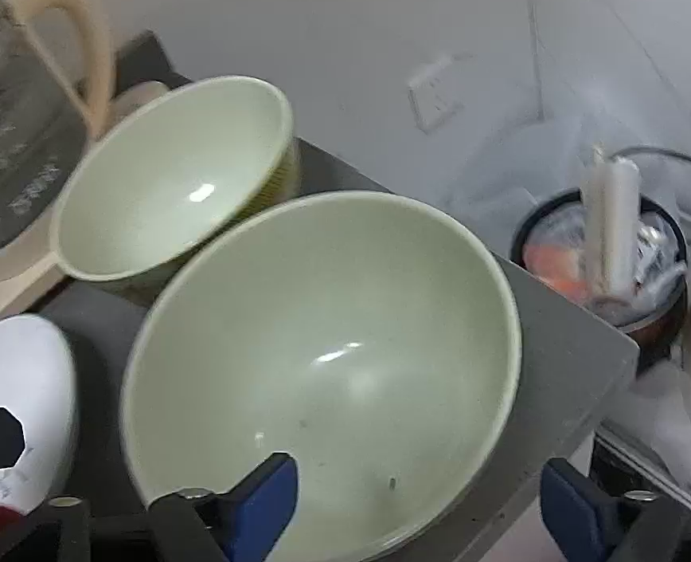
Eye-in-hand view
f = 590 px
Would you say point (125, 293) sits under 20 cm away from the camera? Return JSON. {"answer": false}
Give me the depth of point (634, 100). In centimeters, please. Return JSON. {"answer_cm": 81}
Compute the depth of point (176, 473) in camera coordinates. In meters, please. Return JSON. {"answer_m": 0.21}
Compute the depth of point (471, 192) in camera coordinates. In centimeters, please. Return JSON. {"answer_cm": 91}
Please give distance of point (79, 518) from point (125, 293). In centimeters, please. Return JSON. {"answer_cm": 21}
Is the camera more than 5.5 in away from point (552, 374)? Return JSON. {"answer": true}
